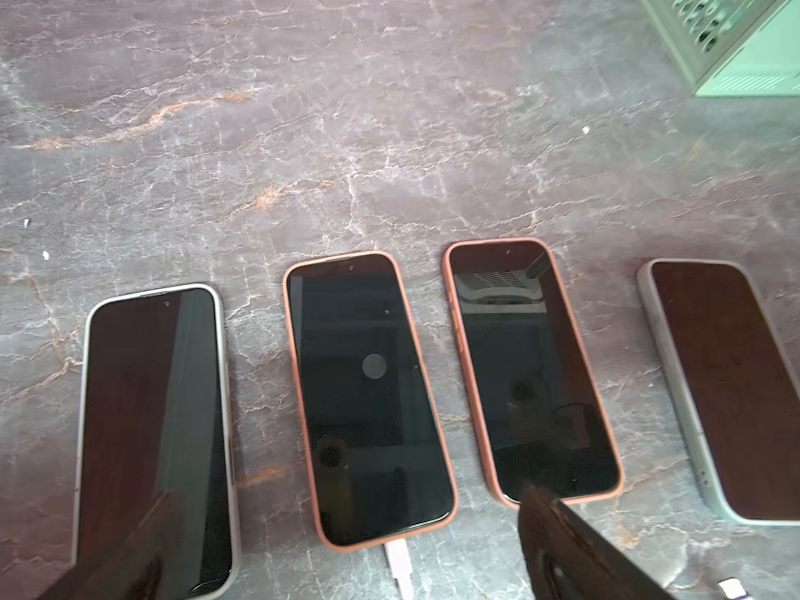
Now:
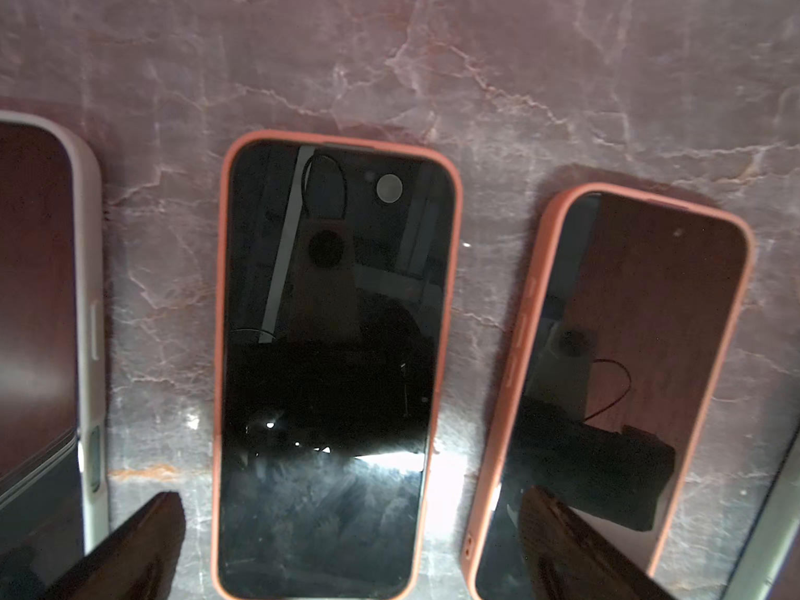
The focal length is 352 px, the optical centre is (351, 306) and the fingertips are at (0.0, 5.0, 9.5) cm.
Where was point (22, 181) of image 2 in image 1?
[191, 312]
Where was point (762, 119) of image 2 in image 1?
[525, 202]
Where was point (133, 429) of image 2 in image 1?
[249, 444]
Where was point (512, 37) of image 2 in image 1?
[396, 204]
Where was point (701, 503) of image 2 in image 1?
[629, 400]
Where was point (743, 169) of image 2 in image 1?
[530, 222]
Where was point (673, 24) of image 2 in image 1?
[464, 182]
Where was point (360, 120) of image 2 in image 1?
[340, 252]
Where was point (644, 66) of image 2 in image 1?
[460, 198]
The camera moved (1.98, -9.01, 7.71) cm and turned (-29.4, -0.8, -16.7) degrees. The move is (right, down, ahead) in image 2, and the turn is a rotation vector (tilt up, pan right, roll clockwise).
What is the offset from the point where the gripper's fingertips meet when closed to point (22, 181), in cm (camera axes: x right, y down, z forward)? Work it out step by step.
Same point in image 1: (191, 312)
Lens distortion: small
With the camera's turn undone = (191, 312) rotated by (29.4, 0.8, 16.7) degrees = (205, 61)
Disparity in x = 205 − 22 = 183 px
Pixels from centre = 205 − 351 = -146 px
Depth = (focal length × move right − pixels from centre × move ahead) / disparity = (352 × 1.98 − (-146) × 7.71) / 183 = (696.96 − (-1125.66)) / 183 = 1822.62 / 183 = 10.0 cm
Right of the camera ≈ -9.4 cm
Down from the camera ≈ -3.4 cm
From the fingertips = (right, down, depth) − fingertips = (-9.4, -3.4, 10.0) − (0.0, 5.0, 9.5) = (-9.4, -8.4, 0.5) cm
Would the fingertips close on that exact spot? no
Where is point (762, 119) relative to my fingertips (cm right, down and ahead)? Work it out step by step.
Same point in image 1: (525, 202)
Lens distortion: small, but non-square pixels can throw off triangulation
Depth by eye ≈ 12.9 cm
Right of the camera ≈ 15.2 cm
Down from the camera ≈ -6.5 cm
From the fingertips = (right, down, depth) − fingertips = (15.2, -6.5, 12.9) − (0.0, 5.0, 9.5) = (15.2, -11.5, 3.4) cm
Would the fingertips close on that exact spot? no
